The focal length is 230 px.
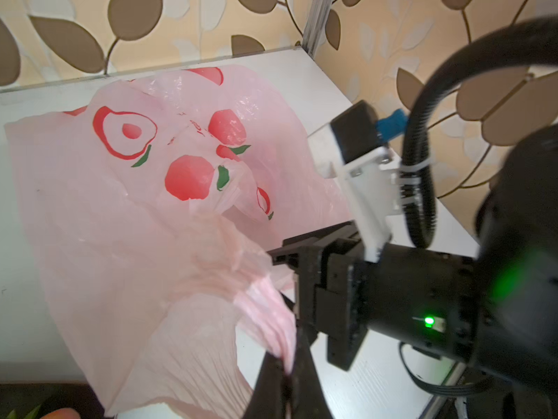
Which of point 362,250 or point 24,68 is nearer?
point 362,250

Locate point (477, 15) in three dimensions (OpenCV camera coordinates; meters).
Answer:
(0.341, -0.310, 0.383)

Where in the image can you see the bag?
(118, 235)

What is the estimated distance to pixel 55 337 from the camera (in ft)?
0.875

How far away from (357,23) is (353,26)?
0.012 metres

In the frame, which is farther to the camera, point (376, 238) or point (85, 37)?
point (85, 37)

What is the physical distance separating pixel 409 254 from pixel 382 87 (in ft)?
1.834

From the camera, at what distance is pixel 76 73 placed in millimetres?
455

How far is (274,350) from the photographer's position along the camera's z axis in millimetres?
79

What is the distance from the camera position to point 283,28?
61.5 cm

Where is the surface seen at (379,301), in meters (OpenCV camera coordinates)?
(0.060, 0.051, 0.135)

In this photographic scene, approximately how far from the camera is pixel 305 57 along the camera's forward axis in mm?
628

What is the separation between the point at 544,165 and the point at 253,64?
1.986 feet

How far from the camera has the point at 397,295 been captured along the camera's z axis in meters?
0.130

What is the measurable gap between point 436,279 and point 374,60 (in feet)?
1.956

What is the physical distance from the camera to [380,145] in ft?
0.438

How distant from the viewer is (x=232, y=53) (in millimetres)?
591

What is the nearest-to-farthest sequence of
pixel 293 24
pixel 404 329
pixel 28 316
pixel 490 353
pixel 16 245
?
1. pixel 490 353
2. pixel 404 329
3. pixel 28 316
4. pixel 16 245
5. pixel 293 24
